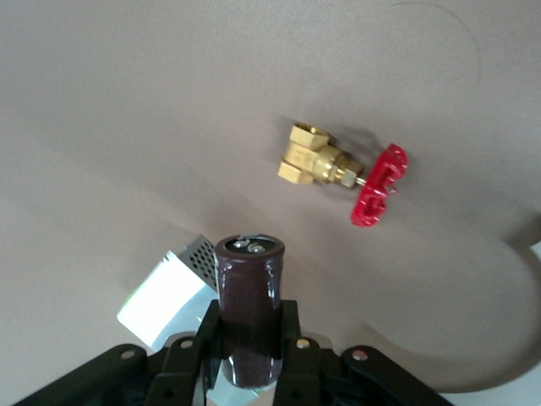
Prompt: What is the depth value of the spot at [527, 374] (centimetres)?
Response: 23.8 centimetres.

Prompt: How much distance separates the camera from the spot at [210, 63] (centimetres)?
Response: 21.9 centimetres.

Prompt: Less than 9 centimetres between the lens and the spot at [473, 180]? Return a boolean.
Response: False

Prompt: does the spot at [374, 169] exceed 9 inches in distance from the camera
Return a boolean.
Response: False

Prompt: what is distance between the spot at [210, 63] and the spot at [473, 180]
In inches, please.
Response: 7.3 inches.

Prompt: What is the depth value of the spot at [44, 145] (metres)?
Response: 0.279 metres.

